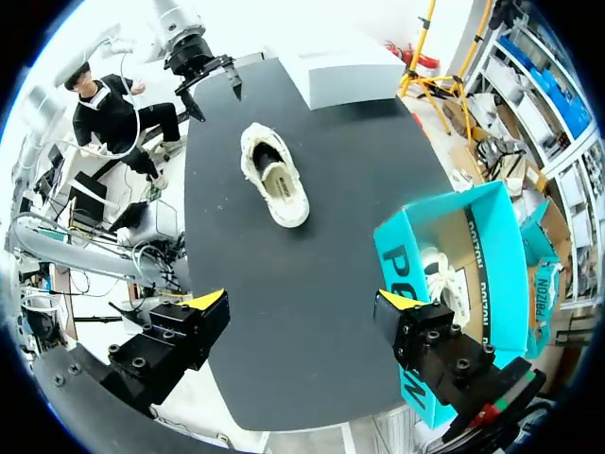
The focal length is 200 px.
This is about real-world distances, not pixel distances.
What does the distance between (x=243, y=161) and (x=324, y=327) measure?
13.69 inches

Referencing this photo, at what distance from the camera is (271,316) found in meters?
0.358

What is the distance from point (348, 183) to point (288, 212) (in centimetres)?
15.0

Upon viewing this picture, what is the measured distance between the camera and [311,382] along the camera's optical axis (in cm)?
31.3

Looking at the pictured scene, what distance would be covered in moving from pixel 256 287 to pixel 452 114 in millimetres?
2172

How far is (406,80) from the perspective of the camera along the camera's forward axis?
114.1 centimetres

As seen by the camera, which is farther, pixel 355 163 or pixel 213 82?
pixel 213 82

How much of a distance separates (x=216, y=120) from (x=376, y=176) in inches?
19.05

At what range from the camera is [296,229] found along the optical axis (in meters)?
0.404

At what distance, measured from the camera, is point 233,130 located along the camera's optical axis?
0.491 metres

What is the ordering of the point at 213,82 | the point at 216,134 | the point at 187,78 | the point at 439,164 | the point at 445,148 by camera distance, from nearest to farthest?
1. the point at 187,78
2. the point at 439,164
3. the point at 216,134
4. the point at 213,82
5. the point at 445,148

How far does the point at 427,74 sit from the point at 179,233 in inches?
105.14

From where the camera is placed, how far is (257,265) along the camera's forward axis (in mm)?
387

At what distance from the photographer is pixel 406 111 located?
19.14 inches

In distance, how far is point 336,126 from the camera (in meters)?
0.472

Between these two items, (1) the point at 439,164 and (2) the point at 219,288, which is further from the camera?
(1) the point at 439,164

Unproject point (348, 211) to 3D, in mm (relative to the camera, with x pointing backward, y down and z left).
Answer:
(-408, -27, -93)

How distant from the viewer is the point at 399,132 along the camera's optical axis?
1.514ft

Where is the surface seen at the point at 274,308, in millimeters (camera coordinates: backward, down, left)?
(-362, 164, 55)

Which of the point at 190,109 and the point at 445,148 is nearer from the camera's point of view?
the point at 190,109

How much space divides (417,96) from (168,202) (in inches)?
99.99

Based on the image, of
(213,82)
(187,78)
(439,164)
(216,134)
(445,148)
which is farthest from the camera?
(445,148)

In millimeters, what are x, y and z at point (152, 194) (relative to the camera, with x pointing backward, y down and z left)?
(-1308, -250, 1254)
